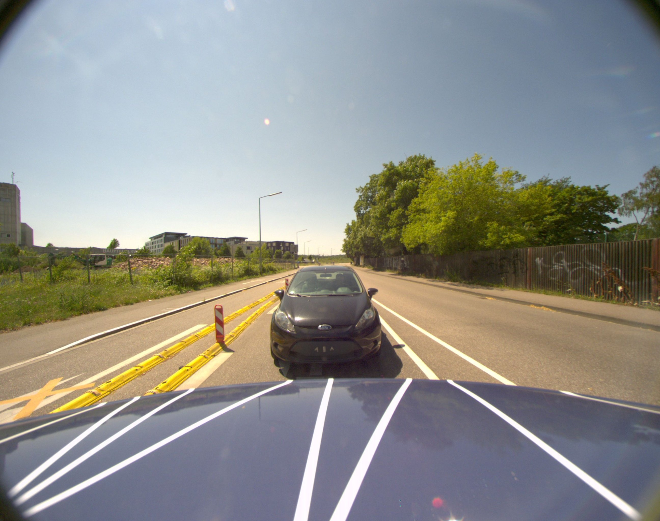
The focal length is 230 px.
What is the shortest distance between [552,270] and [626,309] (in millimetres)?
2807

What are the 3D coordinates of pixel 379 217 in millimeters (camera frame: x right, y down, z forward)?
(5084, -4794, 24304)

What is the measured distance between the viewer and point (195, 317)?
24.2 ft

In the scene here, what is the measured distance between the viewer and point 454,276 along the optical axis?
1545 centimetres

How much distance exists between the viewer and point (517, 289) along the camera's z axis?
1155 centimetres

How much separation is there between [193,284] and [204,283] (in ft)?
3.32

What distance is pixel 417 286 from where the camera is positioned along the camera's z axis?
50.1 feet

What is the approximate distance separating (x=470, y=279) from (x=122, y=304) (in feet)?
58.3

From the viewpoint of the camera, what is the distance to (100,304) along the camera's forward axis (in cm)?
740

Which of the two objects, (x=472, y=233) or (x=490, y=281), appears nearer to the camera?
(x=490, y=281)

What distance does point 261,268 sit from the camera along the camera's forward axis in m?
24.5

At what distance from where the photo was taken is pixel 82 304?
23.9ft

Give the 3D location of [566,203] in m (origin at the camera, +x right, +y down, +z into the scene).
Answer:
(47.16, -12.01, 46.48)

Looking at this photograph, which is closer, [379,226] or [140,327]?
[140,327]

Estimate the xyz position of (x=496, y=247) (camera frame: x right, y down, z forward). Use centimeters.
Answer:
(926, -88, 1300)

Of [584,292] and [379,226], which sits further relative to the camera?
[379,226]

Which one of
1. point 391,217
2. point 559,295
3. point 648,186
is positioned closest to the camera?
point 559,295

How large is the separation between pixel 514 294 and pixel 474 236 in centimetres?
460

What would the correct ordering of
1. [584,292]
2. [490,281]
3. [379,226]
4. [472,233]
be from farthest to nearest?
[379,226] > [472,233] > [490,281] > [584,292]

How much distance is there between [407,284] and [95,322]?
15.7 metres

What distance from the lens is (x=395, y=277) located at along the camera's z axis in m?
22.1

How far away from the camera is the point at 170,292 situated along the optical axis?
1097 cm

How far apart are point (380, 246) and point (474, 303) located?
73.1 ft
